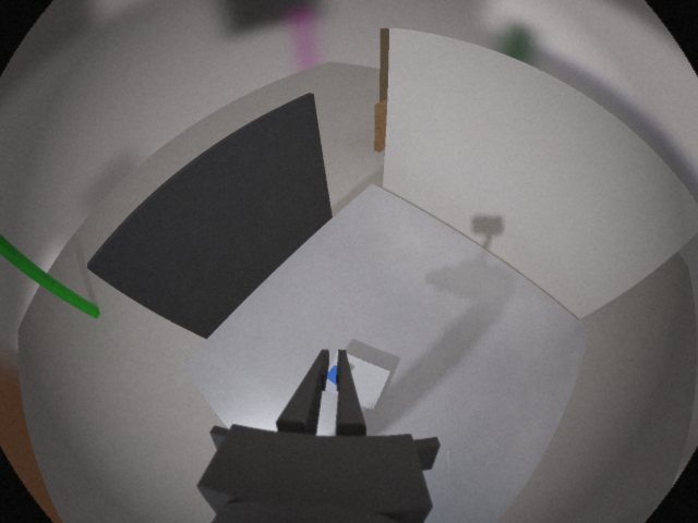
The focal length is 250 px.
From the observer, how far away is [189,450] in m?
1.003

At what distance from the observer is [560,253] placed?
455mm

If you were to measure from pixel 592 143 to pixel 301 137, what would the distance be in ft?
2.351

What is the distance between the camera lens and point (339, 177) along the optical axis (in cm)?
210.4

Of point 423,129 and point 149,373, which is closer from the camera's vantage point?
point 423,129

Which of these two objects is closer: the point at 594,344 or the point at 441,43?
the point at 441,43

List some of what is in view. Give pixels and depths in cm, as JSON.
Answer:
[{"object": "box", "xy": [363, 379], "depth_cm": 38.1}]

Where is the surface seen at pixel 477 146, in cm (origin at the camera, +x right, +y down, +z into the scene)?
(28.5, -25.6, 45.3)

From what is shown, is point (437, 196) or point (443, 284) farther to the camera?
point (437, 196)

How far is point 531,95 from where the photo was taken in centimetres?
28.4

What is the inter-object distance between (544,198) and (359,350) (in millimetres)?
518

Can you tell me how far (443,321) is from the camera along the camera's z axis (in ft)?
1.553

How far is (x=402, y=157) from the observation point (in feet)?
2.074

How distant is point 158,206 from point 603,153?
90.1 cm

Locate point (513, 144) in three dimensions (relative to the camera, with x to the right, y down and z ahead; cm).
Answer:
(33.8, -24.1, 38.6)

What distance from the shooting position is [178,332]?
1.425 m

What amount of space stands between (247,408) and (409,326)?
0.371m

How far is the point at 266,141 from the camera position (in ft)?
1.831
